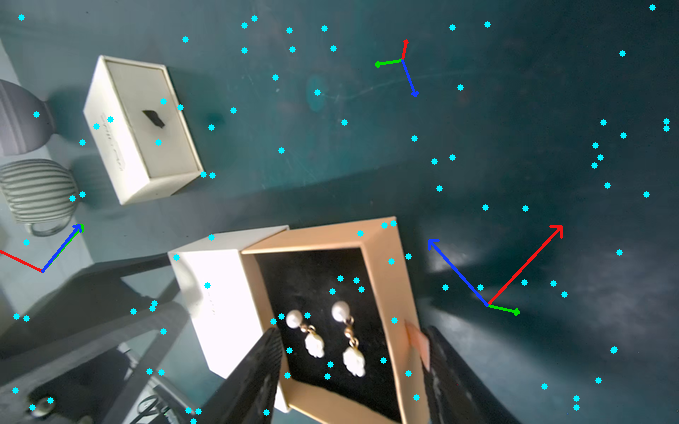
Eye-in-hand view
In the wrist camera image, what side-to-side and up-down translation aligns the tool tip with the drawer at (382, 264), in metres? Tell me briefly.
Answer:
Correction is 0.015 m to the right and 0.028 m up.
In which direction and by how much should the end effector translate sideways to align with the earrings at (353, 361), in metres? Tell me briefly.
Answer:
It's 0.005 m to the right.
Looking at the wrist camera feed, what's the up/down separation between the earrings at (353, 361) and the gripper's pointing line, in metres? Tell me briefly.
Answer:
A correction of 0.024 m down.
